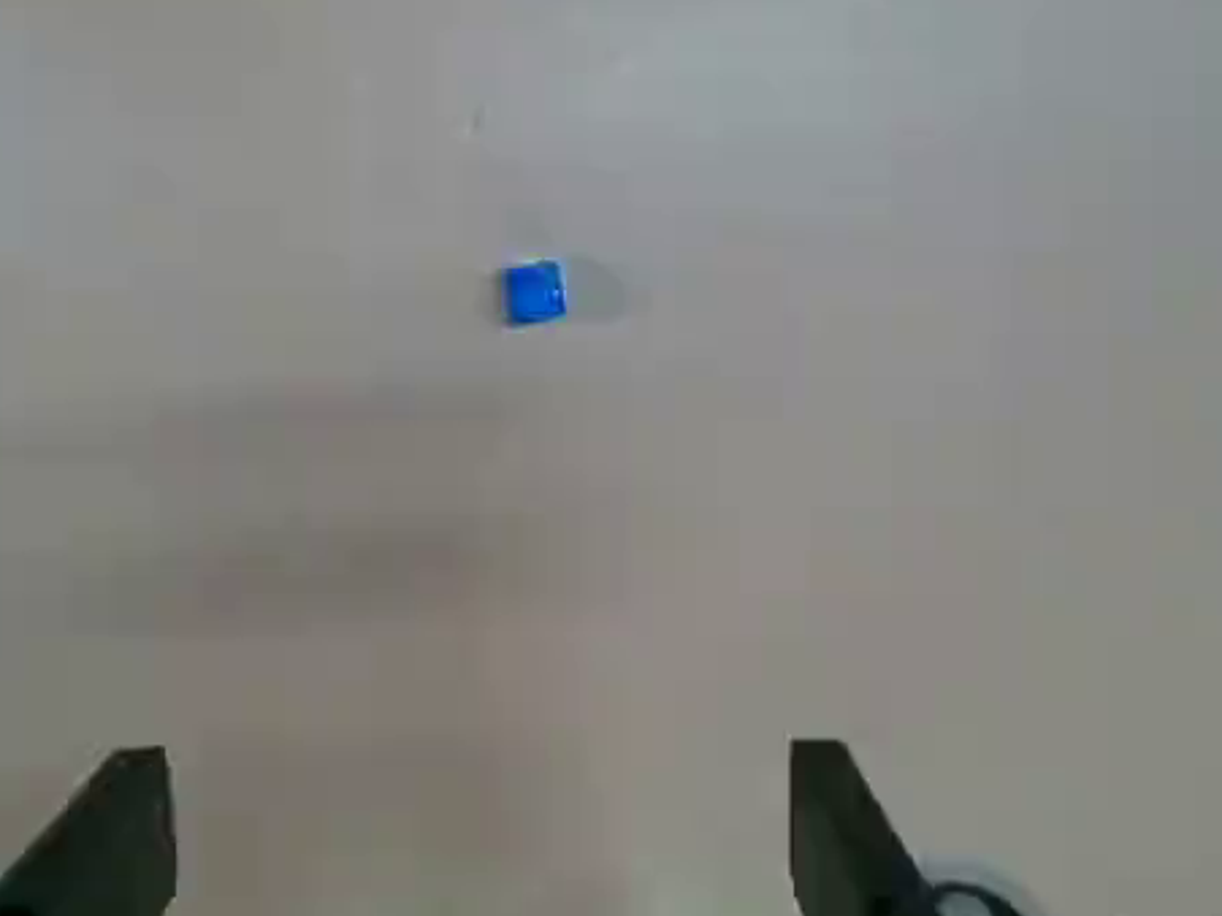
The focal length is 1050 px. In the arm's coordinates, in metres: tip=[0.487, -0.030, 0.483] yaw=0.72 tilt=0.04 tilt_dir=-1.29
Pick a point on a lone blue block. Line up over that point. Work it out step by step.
Lone blue block: pixel (532, 291)
Going straight down, the gripper lands at: (551, 348)
Gap right in the image ≈ -0.009 m
Gap up in the image ≈ 0.037 m
Image right, in the arm's axes = (cos(yaw), sin(yaw)) = (cos(0.72), sin(0.72)) = (0.752, 0.659)
Image up, in the arm's axes = (-sin(yaw), cos(yaw)) = (-0.659, 0.752)
Move = gap right · image right + gap up · image up = -0.009 · (0.752, 0.659) + 0.037 · (-0.659, 0.752) = (-0.031, 0.022) m
Goal = tip + move = (0.487, -0.030) + (-0.031, 0.022) = (0.456, -0.008) m
Distance to move = √((-0.031)² + 0.022²) = 0.038 m
Lined up before moving (within 0.02 m)? 0.038 ≥ 0.02, so no
